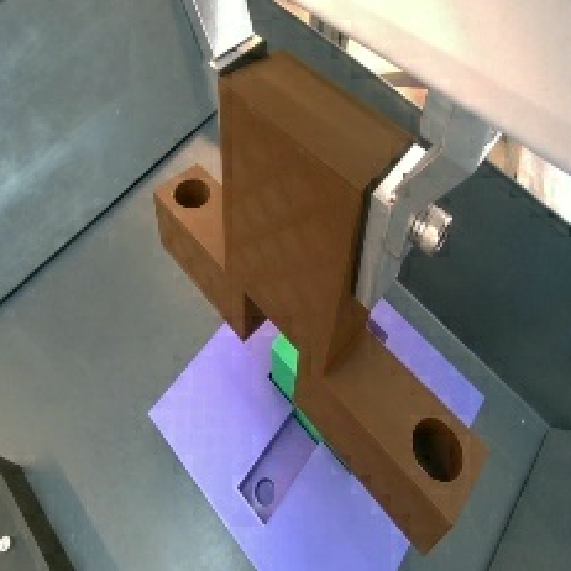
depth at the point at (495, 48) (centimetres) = 6.5
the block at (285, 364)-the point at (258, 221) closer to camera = point at (258, 221)
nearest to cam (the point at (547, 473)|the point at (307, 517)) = point at (307, 517)
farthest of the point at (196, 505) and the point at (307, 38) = point at (307, 38)
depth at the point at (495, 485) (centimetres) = 39.1
